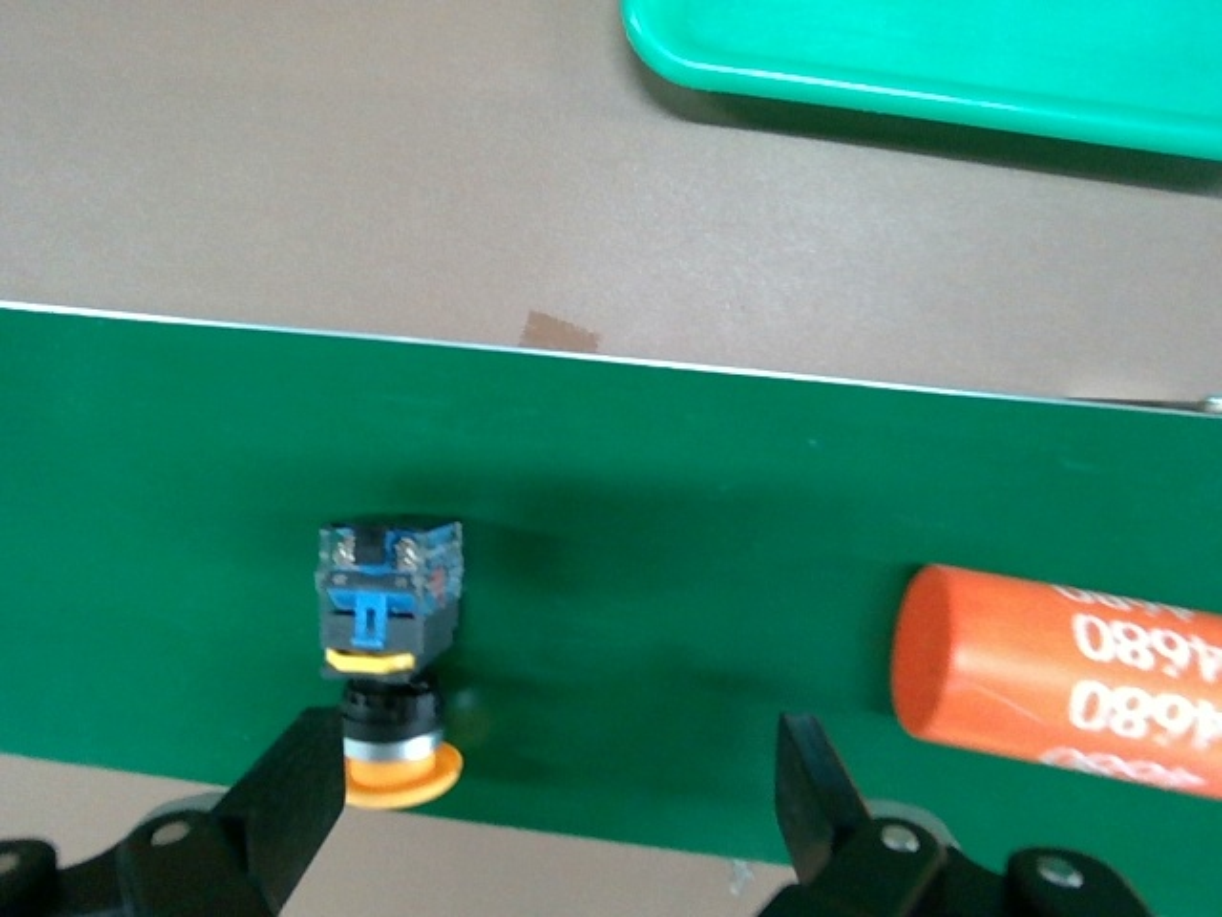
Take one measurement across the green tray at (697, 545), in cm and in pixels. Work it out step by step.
Physical span ≈ 14.5 cm
Edge pixels: (587, 833), (630, 365)
Span in the image = √((630 − 587)² + (833 − 365)²) = 470 px
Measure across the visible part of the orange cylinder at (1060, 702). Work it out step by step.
Physical span ≈ 4.3 cm
Edge pixels: (1049, 764), (1082, 591)
Span in the image = √((1082 − 1049)² + (764 − 591)²) = 176 px
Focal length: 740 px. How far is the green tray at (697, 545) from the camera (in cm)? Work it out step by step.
Distance = focal length × physical span / span in the image = 740 × 14.5 / 470 = 22.8 cm
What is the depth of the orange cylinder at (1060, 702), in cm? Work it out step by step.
Distance = focal length × physical span / span in the image = 740 × 4.3 / 176 = 18.1 cm
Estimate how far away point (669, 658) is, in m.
0.221
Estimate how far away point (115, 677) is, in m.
0.238
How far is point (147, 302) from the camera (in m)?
0.296
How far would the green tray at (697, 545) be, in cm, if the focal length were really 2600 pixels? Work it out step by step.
Distance = focal length × physical span / span in the image = 2600 × 14.5 / 470 = 80.2 cm
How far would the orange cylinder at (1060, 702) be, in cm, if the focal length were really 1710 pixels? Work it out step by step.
Distance = focal length × physical span / span in the image = 1710 × 4.3 / 176 = 41.8 cm
